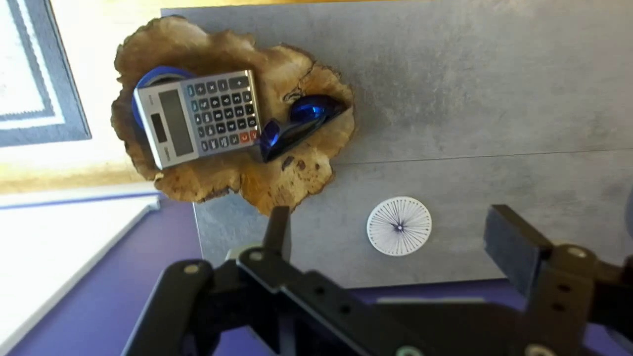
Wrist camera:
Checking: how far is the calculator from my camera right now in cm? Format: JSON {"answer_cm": 46.8}
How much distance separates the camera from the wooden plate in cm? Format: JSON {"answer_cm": 47.5}
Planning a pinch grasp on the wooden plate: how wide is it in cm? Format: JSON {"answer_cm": 29.3}
